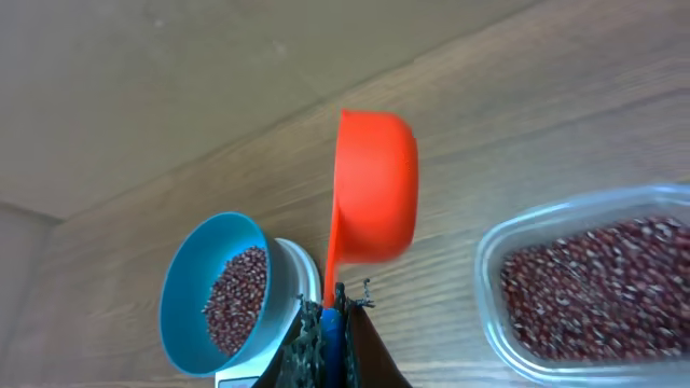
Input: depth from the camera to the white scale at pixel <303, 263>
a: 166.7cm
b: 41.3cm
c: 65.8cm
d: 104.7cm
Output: b
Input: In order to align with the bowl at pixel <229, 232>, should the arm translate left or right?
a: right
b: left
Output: b
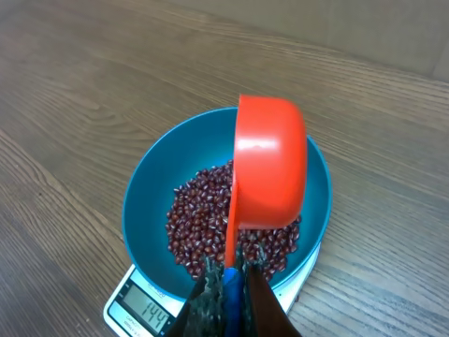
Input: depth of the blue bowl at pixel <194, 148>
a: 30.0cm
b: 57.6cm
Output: a
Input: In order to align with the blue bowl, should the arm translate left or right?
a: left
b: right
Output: a
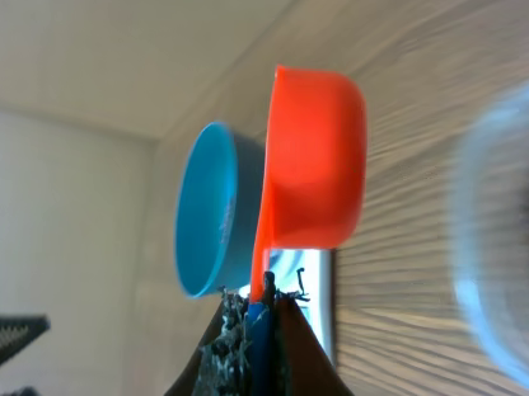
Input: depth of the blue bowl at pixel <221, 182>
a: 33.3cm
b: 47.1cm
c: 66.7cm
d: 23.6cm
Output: b
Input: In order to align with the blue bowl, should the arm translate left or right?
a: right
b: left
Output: b
